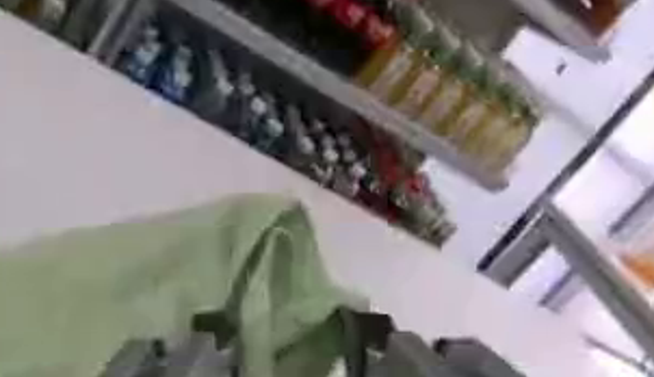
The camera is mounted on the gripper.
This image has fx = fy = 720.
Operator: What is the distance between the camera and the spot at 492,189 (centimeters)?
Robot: ~167.7cm
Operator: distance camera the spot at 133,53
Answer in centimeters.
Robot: ~127.0cm
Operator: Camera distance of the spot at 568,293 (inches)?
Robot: ~116.6in
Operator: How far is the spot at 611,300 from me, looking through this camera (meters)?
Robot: ~1.350m
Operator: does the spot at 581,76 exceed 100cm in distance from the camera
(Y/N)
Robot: Y
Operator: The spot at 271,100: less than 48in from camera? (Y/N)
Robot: N
